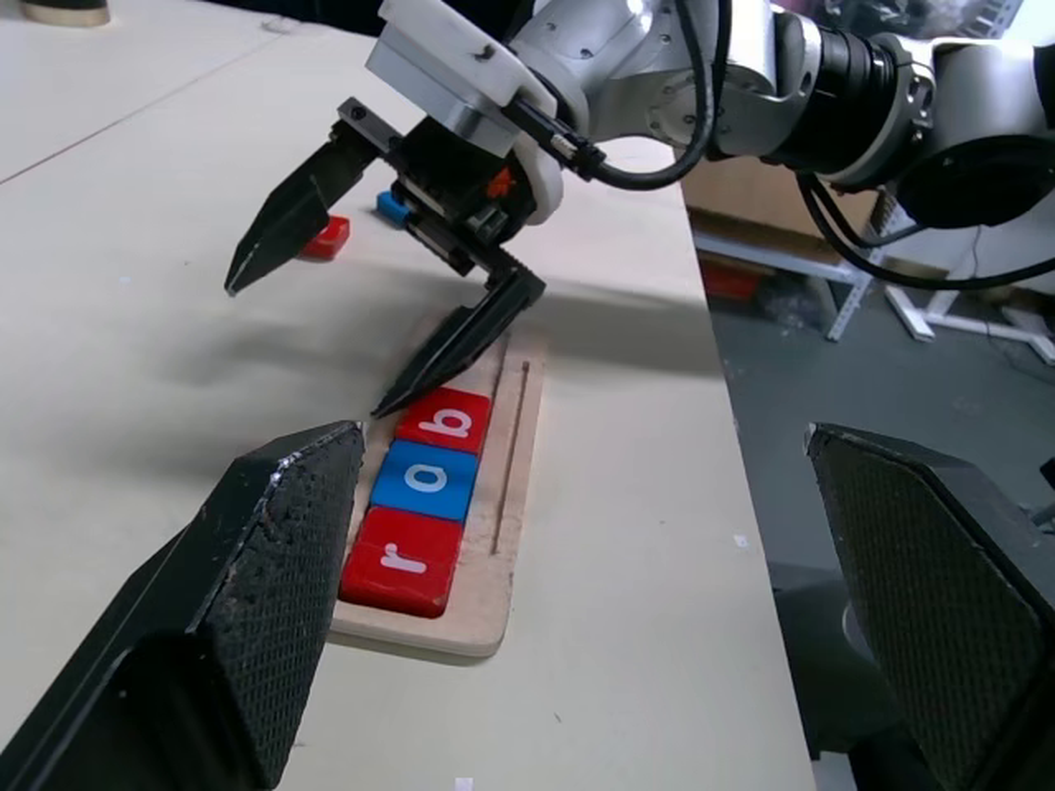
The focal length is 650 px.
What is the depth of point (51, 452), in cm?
22.5
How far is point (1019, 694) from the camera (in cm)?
6.0
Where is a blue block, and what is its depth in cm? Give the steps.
Pixel: (422, 478)
Edges: (379, 470), (471, 489)
Apparent size = sqrt((471 - 379)^2 + (489 - 470)^2) = 94 px
Actual size ≈ 3.4 cm
Distance from the camera = focal length * actual size / apparent size = 650 * 3.4 / 94 = 23.5 cm
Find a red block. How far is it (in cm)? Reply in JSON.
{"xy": [404, 552], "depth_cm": 20.7}
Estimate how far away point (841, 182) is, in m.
0.31
